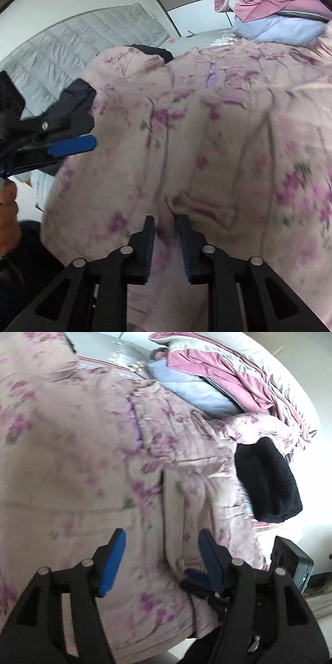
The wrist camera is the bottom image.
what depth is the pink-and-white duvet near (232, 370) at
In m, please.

0.364

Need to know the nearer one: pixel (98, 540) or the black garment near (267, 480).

pixel (98, 540)

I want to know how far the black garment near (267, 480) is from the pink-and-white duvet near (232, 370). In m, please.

0.415

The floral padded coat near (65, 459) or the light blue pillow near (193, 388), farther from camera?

light blue pillow

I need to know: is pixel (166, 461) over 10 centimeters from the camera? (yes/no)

Yes

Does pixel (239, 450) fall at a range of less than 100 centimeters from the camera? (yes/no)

Yes

